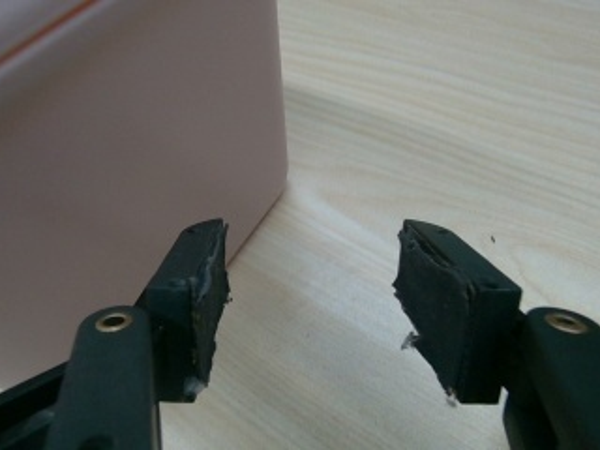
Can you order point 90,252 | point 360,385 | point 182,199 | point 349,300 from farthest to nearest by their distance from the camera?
1. point 349,300
2. point 360,385
3. point 182,199
4. point 90,252

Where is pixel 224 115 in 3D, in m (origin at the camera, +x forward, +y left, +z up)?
(0.143, 0.027, 0.039)

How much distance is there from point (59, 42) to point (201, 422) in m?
0.132

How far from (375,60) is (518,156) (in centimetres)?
11.2

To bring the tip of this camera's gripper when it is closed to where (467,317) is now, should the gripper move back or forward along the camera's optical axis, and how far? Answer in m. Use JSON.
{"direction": "back", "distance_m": 0.040}

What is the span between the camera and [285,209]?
0.677 feet

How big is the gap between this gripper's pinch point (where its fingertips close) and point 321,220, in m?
0.090

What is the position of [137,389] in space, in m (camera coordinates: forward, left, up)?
(0.052, 0.021, -0.021)

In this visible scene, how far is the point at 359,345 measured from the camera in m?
0.165

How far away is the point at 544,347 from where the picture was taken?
0.207 ft

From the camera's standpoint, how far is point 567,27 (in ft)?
0.939

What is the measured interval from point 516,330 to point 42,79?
10.4cm

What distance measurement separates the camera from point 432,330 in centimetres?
8.5

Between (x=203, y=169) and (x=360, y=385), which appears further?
(x=360, y=385)

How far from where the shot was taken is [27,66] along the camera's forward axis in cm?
7.7

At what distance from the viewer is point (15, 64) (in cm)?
7.5

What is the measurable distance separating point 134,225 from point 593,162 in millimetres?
225

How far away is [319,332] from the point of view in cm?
16.9

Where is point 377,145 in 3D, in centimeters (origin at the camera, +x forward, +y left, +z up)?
(23.0, -4.3, 4.4)

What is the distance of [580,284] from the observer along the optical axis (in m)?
0.177

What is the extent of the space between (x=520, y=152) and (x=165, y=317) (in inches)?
8.39

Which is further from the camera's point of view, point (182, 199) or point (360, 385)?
point (360, 385)

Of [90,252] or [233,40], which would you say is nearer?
[90,252]

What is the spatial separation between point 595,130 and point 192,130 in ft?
0.718

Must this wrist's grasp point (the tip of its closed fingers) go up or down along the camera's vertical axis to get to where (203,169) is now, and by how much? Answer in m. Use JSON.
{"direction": "up", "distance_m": 0.025}

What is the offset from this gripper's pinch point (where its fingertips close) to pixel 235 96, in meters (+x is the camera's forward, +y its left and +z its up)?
(0.031, 0.025, 0.052)

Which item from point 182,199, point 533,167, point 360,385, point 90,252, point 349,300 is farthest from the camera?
point 533,167
